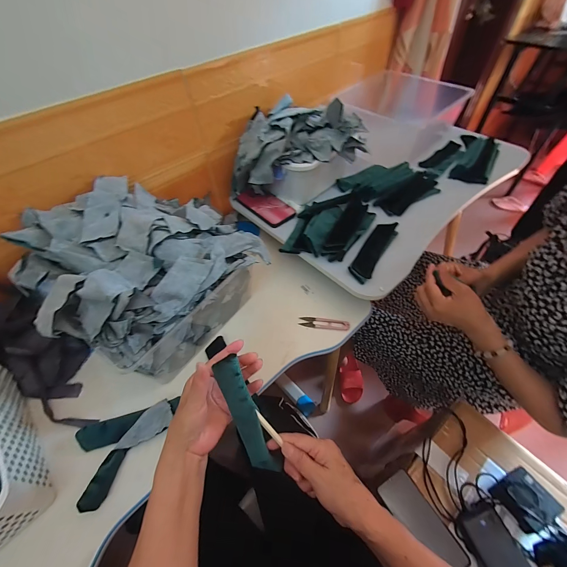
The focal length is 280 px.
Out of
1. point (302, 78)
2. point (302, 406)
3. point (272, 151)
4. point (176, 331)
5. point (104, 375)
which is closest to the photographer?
point (176, 331)

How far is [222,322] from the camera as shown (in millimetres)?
563

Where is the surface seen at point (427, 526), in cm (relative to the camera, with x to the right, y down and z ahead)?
(27.5, 46.4, 52.6)

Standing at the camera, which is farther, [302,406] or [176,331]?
[302,406]

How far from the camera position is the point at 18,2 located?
1.406 feet

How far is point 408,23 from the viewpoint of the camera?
2.872ft

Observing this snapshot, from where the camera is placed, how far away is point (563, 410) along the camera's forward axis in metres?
0.431

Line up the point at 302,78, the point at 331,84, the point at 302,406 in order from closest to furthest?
the point at 302,78 → the point at 331,84 → the point at 302,406

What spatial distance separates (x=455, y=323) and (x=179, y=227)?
48.4 cm

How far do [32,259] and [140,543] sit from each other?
17.25 inches

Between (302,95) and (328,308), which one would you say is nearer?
(328,308)

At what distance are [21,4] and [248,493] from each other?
954mm

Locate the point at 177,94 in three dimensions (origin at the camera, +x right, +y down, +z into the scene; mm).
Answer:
(-212, -380, 552)

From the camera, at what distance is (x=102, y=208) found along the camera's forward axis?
46.5 cm

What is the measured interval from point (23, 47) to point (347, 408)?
128.9 centimetres

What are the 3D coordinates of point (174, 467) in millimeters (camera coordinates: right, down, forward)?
(-129, 217, 324)

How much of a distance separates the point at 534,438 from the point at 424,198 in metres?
1.167

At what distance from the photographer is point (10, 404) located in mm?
450

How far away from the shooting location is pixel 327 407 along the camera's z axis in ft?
3.493

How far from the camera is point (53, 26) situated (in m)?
0.487

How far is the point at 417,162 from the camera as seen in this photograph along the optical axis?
2.738 ft

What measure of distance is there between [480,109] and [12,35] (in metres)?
2.379

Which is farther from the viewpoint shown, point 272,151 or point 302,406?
point 302,406
